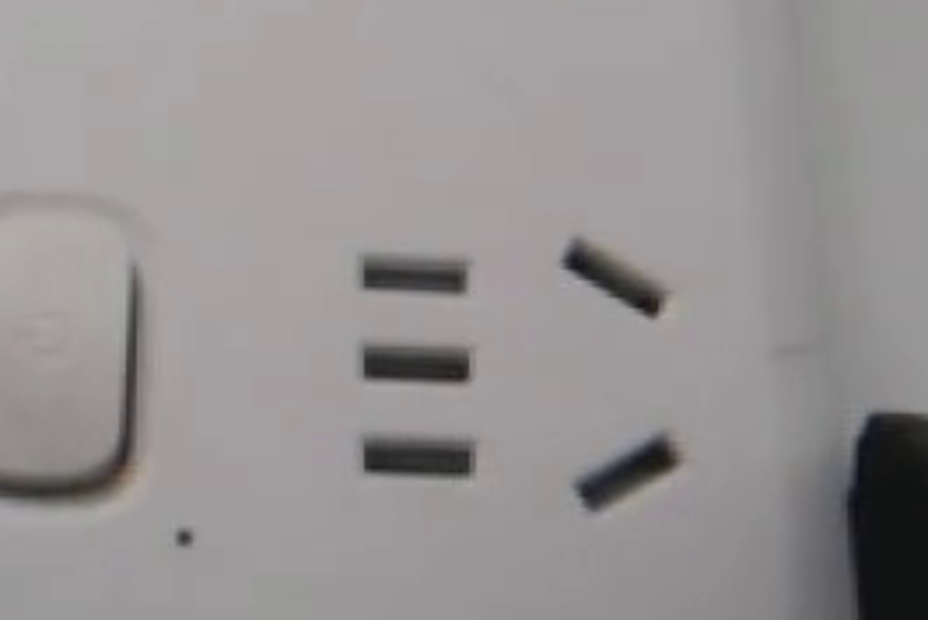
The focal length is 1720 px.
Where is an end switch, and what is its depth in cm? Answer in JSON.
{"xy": [50, 341], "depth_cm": 11.0}
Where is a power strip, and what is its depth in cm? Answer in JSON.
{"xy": [309, 96], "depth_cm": 11.9}
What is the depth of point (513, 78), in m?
0.121
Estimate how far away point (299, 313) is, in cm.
11.3
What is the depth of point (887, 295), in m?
0.150
